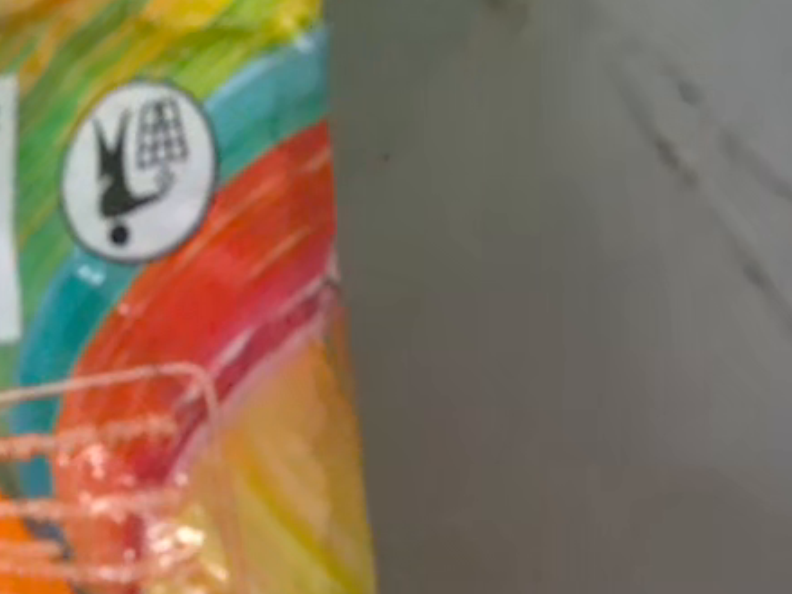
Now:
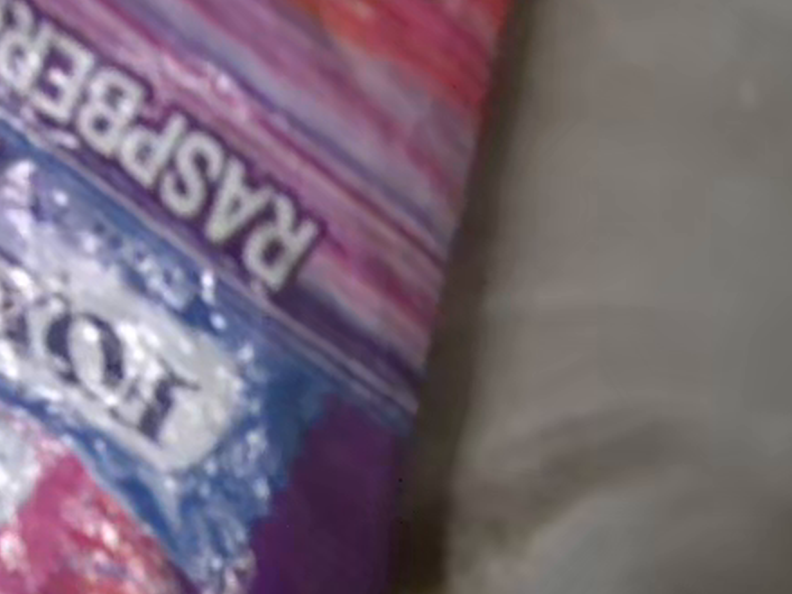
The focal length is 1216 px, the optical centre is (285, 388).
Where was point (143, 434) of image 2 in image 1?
out of view
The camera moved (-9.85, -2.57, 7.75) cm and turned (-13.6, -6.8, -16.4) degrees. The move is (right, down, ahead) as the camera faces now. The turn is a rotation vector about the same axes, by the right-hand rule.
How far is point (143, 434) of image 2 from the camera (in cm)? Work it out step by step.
In image 1: out of view, so can't triangulate
Depth ~ 8.8 cm
